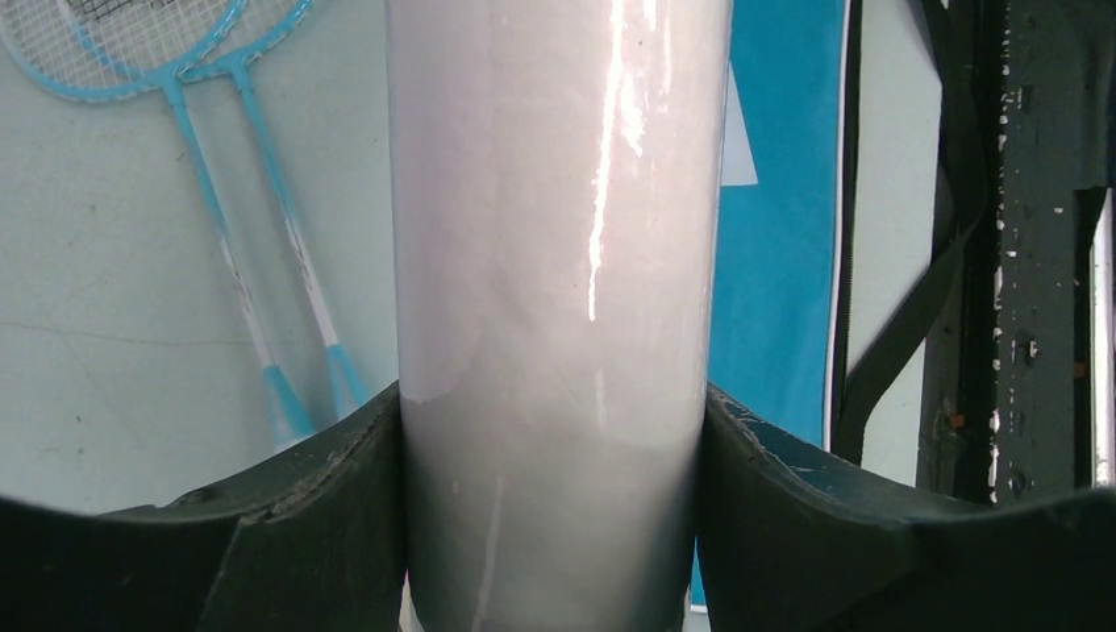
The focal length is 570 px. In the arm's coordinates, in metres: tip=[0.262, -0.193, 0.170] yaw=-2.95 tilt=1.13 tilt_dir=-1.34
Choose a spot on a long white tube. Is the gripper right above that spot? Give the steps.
Long white tube: at (559, 95)
Spot straight below the gripper: (554, 385)
Gap right in the image ~ 0.008 m
Gap up in the image ~ 0.032 m
Image right, in the arm's axes = (cos(yaw), sin(yaw)) = (cos(-2.95), sin(-2.95)) = (-0.982, -0.190)
Image up, in the arm's axes = (-sin(yaw), cos(yaw)) = (0.190, -0.982)
Move = gap right * image right + gap up * image up = 0.008 * (-0.982, -0.190) + 0.032 * (0.190, -0.982) = (-0.002, -0.033) m
Target = tip + move = (0.262, -0.193) + (-0.002, -0.033) = (0.260, -0.226) m
Length of the move = sqrt((-0.002)**2 + (-0.033)**2) = 0.033 m
Lined up (within 0.02 m)? 0.033 >= 0.02, so no
